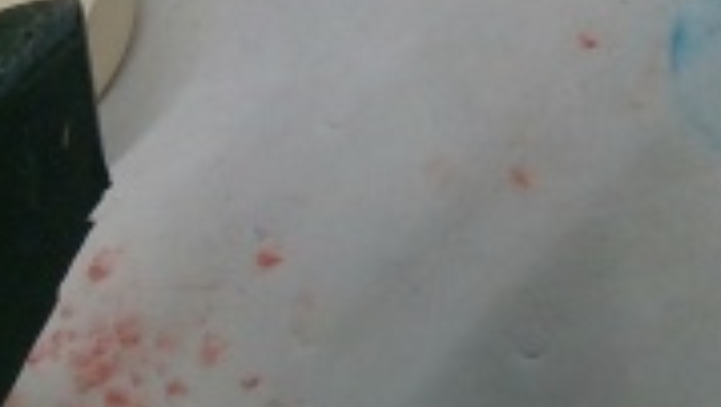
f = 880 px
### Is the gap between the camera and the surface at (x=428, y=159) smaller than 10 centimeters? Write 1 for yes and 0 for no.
0

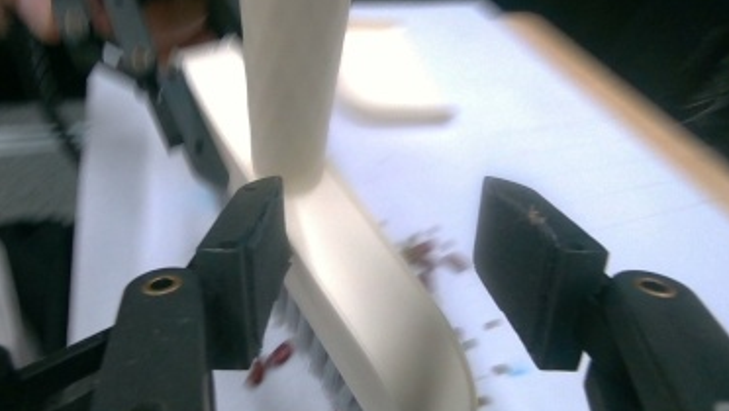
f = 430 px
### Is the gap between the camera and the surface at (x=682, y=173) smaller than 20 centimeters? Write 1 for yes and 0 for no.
0

